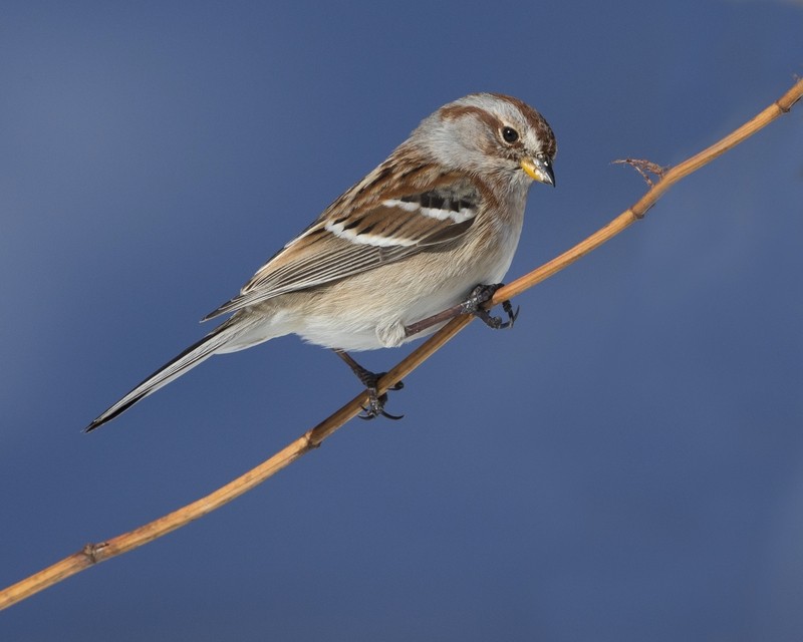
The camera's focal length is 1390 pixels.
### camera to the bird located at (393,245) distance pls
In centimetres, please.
35.7cm.

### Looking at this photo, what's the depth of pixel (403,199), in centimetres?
36.7cm.

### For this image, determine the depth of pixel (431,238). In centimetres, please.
35.2cm.

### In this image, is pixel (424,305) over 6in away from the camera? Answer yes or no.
Yes.

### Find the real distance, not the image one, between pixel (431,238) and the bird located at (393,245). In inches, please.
0.4in.

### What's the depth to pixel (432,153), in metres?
0.379m.

